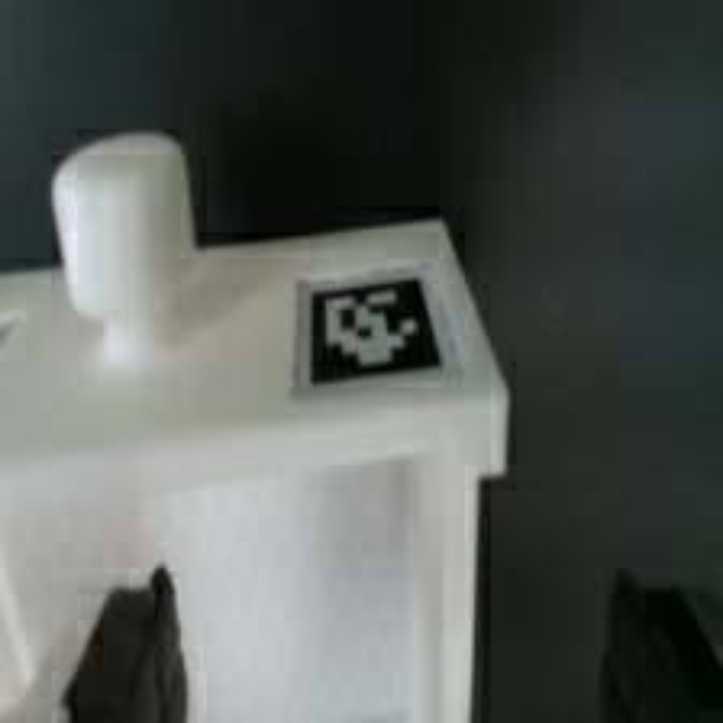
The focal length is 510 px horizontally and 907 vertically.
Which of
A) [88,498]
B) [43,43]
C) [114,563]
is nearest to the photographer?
[88,498]

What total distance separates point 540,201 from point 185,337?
0.075 meters

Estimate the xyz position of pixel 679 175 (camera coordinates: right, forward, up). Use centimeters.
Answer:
(6.9, 11.2, 2.2)

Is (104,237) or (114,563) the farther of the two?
(114,563)

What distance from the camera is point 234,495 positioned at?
0.120 m

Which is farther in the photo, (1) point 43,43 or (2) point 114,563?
(2) point 114,563

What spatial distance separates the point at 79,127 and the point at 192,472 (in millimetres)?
54

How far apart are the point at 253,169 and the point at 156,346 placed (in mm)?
31

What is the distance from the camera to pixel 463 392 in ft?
0.242

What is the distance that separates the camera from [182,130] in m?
0.101

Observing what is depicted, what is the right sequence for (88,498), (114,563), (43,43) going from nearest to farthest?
(88,498)
(43,43)
(114,563)

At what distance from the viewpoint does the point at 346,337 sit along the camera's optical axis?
85 millimetres

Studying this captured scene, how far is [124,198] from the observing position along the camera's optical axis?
0.074 m

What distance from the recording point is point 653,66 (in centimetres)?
10.6

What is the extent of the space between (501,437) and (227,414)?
40mm

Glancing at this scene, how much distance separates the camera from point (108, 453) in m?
0.070

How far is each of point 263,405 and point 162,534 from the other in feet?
0.196

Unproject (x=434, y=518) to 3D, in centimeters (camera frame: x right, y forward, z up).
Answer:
(1.2, 9.2, -1.7)

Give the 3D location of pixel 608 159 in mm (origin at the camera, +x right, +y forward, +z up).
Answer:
(52, 110, 24)

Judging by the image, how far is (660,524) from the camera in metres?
0.136

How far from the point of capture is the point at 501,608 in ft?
0.456
